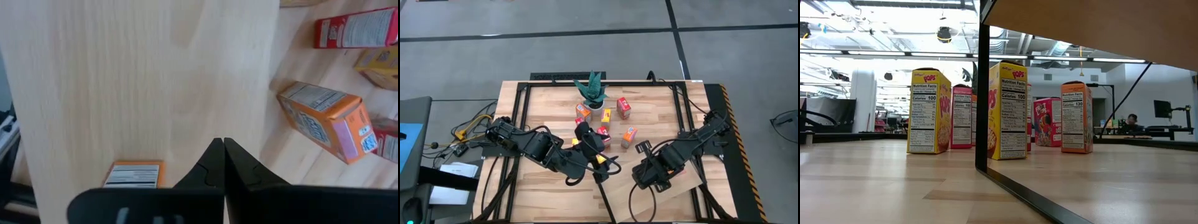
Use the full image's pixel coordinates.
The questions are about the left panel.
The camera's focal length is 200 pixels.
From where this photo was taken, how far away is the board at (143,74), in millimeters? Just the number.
150
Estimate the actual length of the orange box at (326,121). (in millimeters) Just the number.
136
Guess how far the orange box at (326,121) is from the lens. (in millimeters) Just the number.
222
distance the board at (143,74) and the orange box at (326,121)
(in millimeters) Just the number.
199
